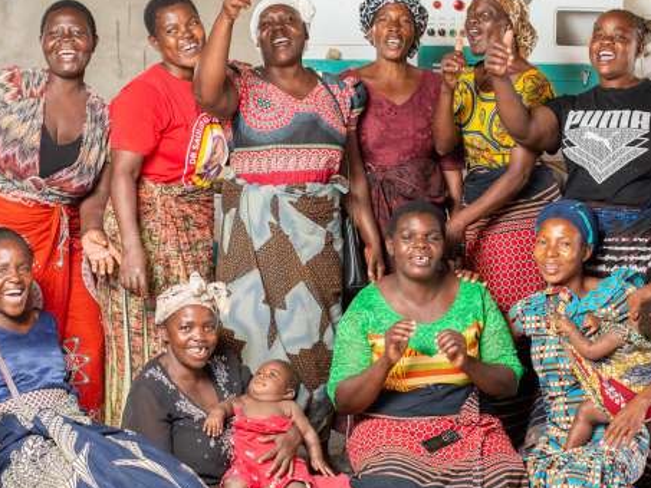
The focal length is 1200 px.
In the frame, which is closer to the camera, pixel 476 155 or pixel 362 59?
pixel 476 155

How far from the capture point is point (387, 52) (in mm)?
4288

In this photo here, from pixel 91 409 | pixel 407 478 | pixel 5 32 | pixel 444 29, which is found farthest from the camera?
pixel 5 32

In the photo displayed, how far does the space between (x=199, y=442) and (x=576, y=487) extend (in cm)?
117

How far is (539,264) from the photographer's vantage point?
391 centimetres

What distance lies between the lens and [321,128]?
4.07 meters

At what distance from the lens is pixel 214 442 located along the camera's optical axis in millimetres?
3783

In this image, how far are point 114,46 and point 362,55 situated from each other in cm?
376

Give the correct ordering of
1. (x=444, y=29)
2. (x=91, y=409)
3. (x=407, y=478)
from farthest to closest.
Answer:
(x=444, y=29) > (x=91, y=409) > (x=407, y=478)

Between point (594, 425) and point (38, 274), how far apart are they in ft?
6.48

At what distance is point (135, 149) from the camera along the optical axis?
4.02 metres

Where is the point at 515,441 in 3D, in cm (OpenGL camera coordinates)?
(69, -72, -437)

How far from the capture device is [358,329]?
3.84 m

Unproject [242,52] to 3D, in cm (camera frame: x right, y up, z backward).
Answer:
(-59, 137, -856)

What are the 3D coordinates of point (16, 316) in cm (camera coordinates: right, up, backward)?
(-98, -23, -382)

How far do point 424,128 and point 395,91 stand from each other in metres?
0.17

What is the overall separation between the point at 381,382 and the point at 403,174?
3.07ft

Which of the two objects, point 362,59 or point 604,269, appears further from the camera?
point 362,59

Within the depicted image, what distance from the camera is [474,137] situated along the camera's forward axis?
435 cm

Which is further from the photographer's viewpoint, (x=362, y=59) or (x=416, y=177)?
(x=362, y=59)

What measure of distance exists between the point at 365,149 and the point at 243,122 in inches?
20.2

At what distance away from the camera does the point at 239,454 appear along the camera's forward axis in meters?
3.71

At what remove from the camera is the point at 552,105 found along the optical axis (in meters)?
4.24
